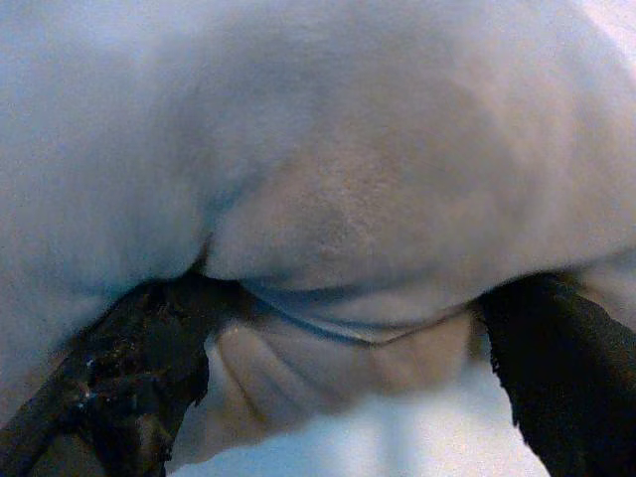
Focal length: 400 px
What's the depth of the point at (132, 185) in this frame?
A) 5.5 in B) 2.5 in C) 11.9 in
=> B)
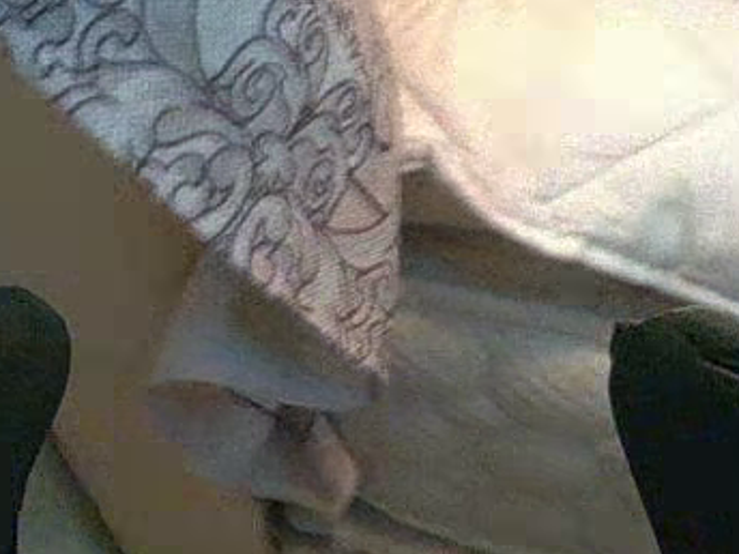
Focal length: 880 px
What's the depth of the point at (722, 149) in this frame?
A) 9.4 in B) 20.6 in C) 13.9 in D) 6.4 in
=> C)
